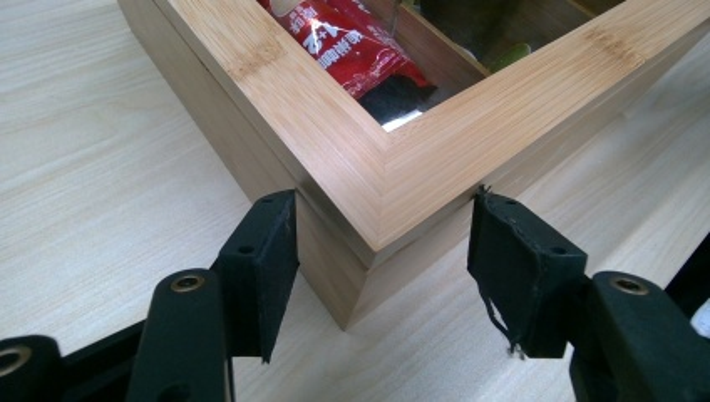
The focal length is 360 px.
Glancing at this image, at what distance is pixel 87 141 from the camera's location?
18.5 cm

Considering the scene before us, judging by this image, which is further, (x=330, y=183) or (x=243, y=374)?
(x=243, y=374)

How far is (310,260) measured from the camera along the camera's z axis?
0.120 m

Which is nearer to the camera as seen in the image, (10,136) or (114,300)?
(114,300)

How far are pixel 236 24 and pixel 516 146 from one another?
8.9 cm

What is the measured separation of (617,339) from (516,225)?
0.029 m

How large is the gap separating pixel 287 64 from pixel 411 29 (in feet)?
0.209

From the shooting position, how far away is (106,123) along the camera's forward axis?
192mm

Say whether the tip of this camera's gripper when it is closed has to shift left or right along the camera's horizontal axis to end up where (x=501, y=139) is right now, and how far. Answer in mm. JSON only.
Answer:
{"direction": "right", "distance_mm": 30}

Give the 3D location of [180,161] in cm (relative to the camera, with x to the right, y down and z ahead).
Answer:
(-8.9, -2.0, 18.5)

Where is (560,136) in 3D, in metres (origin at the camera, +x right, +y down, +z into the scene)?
(0.060, -0.019, 0.107)

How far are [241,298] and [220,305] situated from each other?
1.0 cm

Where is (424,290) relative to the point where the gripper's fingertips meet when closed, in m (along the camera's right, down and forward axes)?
(0.022, 0.033, 0.051)

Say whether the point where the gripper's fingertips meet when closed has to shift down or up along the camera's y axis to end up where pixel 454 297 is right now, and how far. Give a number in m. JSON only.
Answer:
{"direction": "down", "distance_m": 0.036}

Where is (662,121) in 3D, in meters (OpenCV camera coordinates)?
(0.201, -0.052, 0.236)

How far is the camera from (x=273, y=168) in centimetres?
9.9

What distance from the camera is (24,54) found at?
21.1 cm

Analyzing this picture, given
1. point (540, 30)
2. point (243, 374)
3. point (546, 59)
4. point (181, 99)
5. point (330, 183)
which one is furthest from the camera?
point (181, 99)

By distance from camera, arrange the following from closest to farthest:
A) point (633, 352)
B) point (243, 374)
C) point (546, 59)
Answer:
point (633, 352)
point (546, 59)
point (243, 374)

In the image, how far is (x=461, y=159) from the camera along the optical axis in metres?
0.093

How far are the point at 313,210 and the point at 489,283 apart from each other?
4.7cm

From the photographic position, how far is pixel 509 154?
0.095 m

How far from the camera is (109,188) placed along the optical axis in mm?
173

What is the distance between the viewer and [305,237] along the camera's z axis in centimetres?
10.4

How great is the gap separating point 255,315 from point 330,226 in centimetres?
2.4

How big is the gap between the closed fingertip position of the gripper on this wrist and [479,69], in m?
0.066

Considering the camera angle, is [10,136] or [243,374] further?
[10,136]
